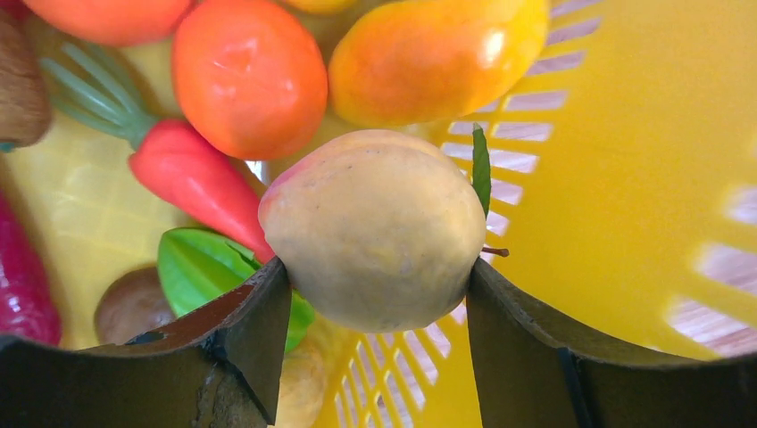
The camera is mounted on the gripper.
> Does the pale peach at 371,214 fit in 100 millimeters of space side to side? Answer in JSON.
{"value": true}
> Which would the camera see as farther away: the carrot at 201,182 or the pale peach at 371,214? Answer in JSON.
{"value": "carrot"}
